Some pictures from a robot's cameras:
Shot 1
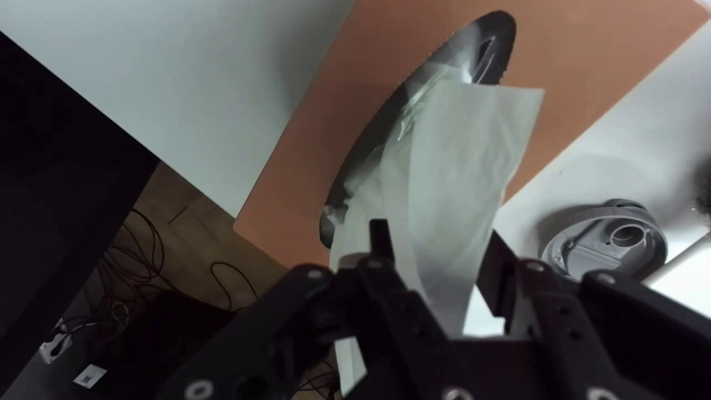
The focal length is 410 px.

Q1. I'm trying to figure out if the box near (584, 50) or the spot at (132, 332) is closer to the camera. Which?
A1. box near (584, 50)

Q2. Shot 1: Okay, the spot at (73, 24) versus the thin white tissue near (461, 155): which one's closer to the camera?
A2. thin white tissue near (461, 155)

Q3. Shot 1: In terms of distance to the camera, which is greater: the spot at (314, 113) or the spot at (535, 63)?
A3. spot at (314, 113)

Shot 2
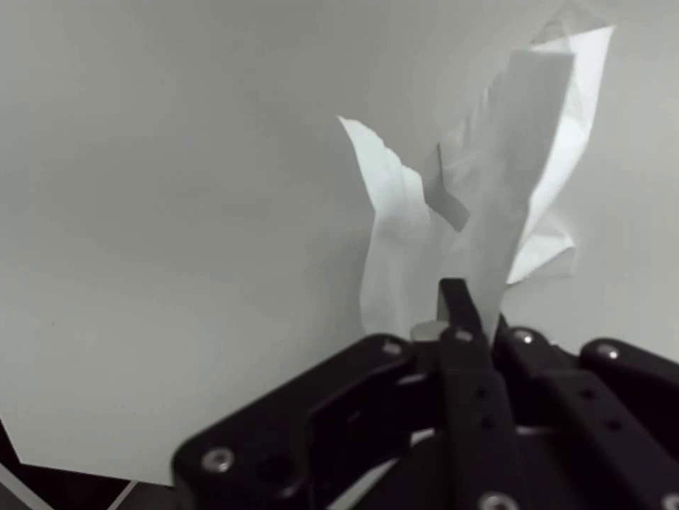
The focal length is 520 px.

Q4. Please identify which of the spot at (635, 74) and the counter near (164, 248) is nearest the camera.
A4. spot at (635, 74)

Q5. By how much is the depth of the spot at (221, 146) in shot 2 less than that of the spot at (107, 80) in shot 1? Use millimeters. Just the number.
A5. 73

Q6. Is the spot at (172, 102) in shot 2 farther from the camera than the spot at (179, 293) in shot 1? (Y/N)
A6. N.

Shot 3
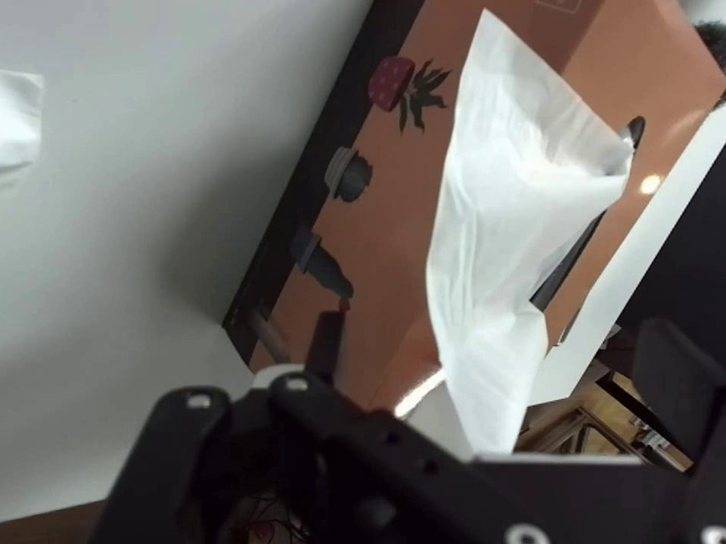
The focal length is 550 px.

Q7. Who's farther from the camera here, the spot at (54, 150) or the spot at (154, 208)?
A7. spot at (154, 208)

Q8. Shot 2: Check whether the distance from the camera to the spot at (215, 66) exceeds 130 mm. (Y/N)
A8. Y.

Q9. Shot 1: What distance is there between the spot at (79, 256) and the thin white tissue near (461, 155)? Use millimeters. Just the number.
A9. 462

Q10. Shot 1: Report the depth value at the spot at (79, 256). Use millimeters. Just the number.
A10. 443

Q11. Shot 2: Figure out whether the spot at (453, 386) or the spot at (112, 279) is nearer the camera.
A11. spot at (453, 386)

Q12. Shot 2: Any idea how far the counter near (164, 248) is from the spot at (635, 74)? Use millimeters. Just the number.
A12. 308

